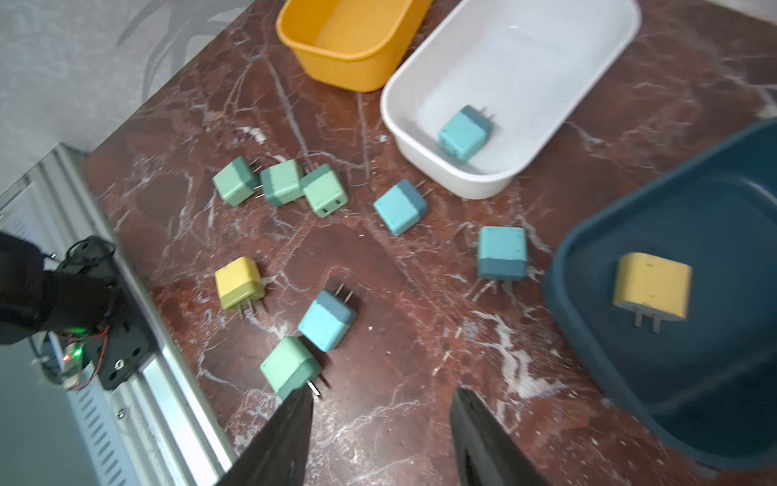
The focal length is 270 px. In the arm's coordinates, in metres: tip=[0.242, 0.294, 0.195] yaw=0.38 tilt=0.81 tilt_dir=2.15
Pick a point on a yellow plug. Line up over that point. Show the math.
Yellow plug: at (651, 280)
Where the gripper would land: (418, 364)
Offset right in the picture ≈ 0.197 m
Offset up in the picture ≈ 0.065 m
Picture right, in the arm's axes = (cos(yaw), sin(yaw)) = (cos(0.38), sin(0.38)) = (0.929, 0.371)
Picture up, in the arm's axes = (-sin(yaw), cos(yaw)) = (-0.371, 0.929)
Move = offset right × picture right + offset up × picture up = 0.197 × (0.929, 0.371) + 0.065 × (-0.371, 0.929) = (0.159, 0.133) m
Target = tip + move = (0.242, 0.294) + (0.159, 0.133) = (0.401, 0.427) m
Distance to move = √(0.159² + 0.133²) = 0.207 m
Lined up before moving (within 0.02 m)? 0.207 ≥ 0.02, so no
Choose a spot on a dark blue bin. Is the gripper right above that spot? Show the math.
Dark blue bin: at (692, 377)
Where the gripper would land: (418, 364)
Offset right in the picture ≈ 0.225 m
Offset up in the picture ≈ -0.005 m
Picture right, in the arm's axes = (cos(yaw), sin(yaw)) = (cos(0.38), sin(0.38)) = (0.929, 0.371)
Picture up, in the arm's axes = (-sin(yaw), cos(yaw)) = (-0.371, 0.929)
Move = offset right × picture right + offset up × picture up = 0.225 × (0.929, 0.371) + (-0.005) × (-0.371, 0.929) = (0.211, 0.079) m
Target = tip + move = (0.242, 0.294) + (0.211, 0.079) = (0.453, 0.373) m
Distance to move = √(0.211² + 0.079²) = 0.225 m
Lined up (within 0.02 m)? 0.225 ≥ 0.02, so no
